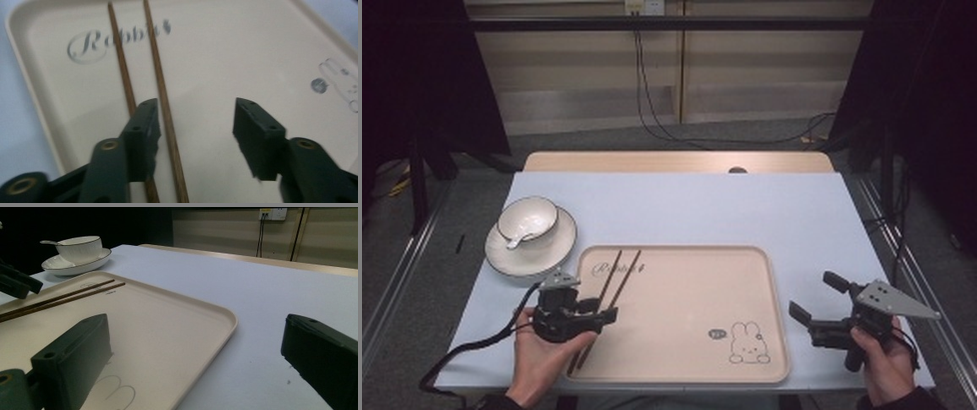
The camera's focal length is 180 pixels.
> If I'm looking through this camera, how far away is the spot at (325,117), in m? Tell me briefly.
Approximately 0.196 m.
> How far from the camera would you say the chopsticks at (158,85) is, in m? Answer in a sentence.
The camera is 0.154 m from the chopsticks at (158,85).
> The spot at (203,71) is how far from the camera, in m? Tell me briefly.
Approximately 0.175 m.
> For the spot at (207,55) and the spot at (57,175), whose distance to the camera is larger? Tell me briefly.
Farther: the spot at (207,55)
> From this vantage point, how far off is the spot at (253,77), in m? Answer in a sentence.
The depth is 0.192 m.
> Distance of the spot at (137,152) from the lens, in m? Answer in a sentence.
I'd say 0.073 m.
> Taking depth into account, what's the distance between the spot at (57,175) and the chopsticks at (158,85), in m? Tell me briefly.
Around 0.092 m, point to point.
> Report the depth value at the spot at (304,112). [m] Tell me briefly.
0.191 m or so.
